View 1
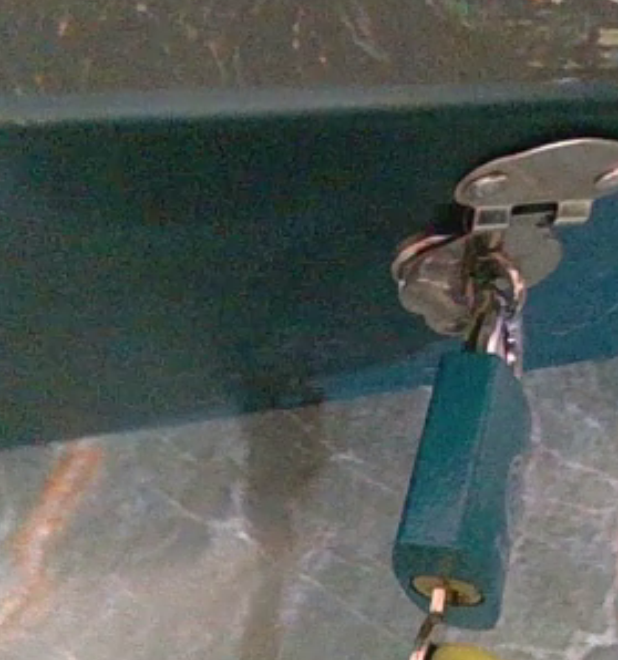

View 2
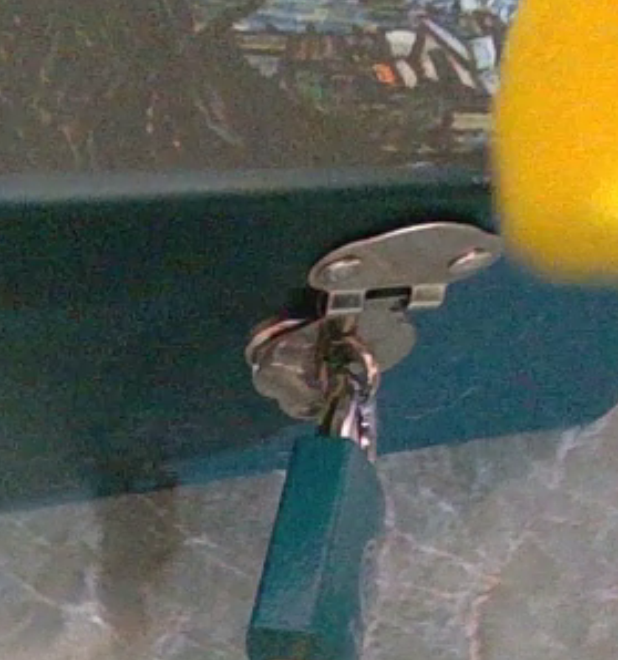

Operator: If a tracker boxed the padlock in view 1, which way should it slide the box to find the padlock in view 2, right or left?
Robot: left
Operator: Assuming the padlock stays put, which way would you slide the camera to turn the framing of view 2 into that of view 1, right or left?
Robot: left
